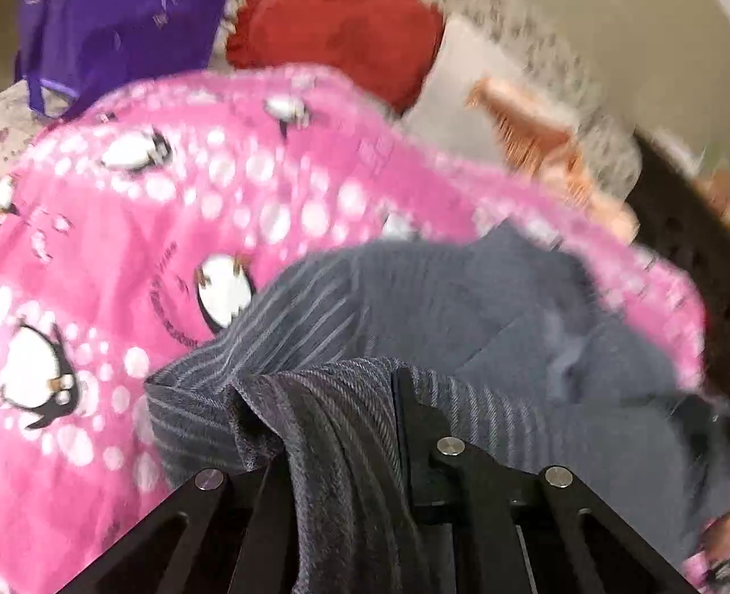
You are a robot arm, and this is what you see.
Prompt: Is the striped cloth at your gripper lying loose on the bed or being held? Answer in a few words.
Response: Held in the gripper

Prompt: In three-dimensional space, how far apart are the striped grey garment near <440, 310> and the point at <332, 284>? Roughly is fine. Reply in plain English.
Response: The point at <332, 284> lies at a distance from the striped grey garment near <440, 310> of about 6 cm.

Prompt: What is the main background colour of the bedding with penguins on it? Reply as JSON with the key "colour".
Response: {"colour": "pink"}

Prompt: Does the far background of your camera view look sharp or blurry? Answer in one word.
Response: Blurry

